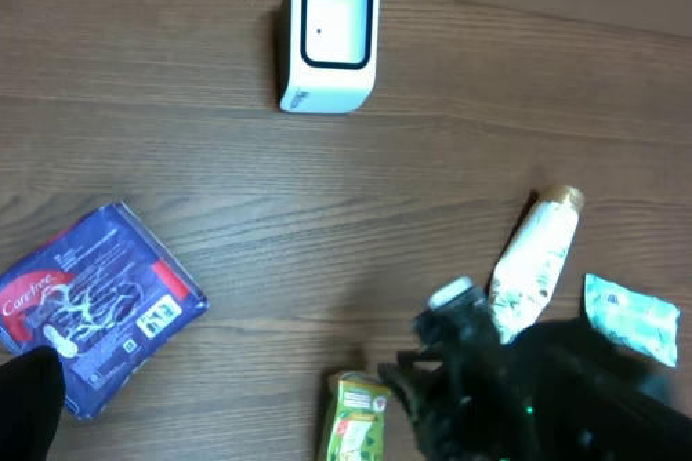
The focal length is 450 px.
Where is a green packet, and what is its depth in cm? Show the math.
Location: (358, 438)
Endpoints: (327, 415), (385, 420)
Span in pixels = √((385 - 327)² + (420 - 415)²) = 58 px
Physical span ≈ 5.5 cm
Depth = focal length × physical span / span in pixels = 450 × 5.5 / 58 = 42.7 cm
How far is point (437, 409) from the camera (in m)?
0.321
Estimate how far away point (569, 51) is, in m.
0.616
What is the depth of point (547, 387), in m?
0.089
